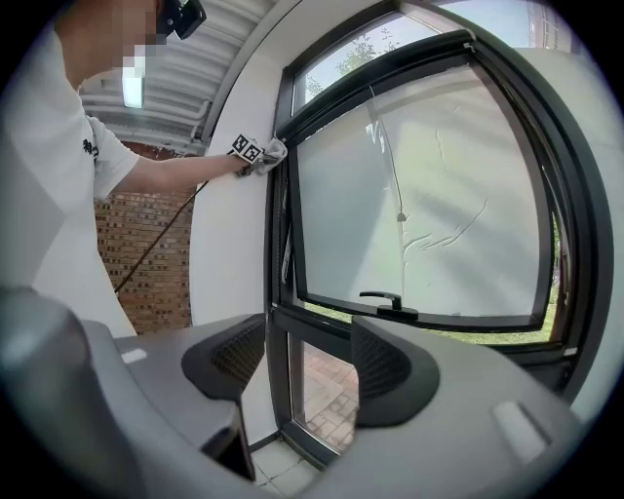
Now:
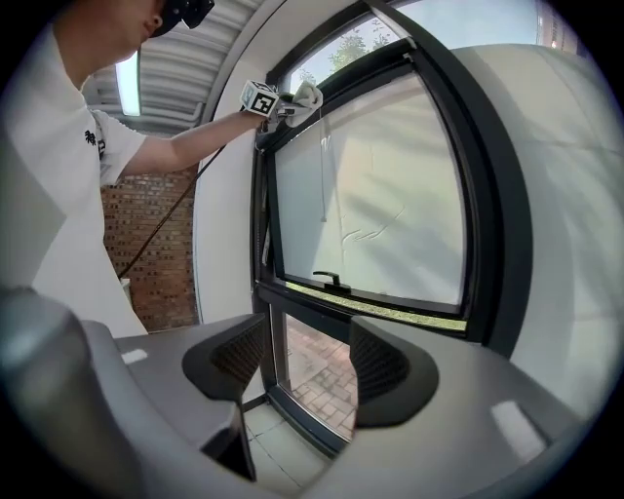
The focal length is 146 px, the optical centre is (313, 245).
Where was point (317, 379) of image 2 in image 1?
[333, 408]
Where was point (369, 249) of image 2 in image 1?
[442, 261]
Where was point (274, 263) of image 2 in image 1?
[294, 280]
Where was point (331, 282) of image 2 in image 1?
[388, 306]
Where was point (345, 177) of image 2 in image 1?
[405, 169]
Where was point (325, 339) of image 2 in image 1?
[337, 361]
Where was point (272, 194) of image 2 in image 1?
[294, 192]
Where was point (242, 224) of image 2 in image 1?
[255, 229]
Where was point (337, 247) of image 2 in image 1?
[395, 258]
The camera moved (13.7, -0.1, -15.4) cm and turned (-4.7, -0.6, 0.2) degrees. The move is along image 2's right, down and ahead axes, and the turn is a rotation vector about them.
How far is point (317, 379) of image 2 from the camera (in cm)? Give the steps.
Match in image 1: (333, 408)
Lens distortion: too large to triangulate
Depth by eye ≈ 100.0 cm
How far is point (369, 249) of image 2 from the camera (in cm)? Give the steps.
Match in image 1: (442, 261)
Lens distortion: too large to triangulate
Depth by eye ≈ 43.6 cm
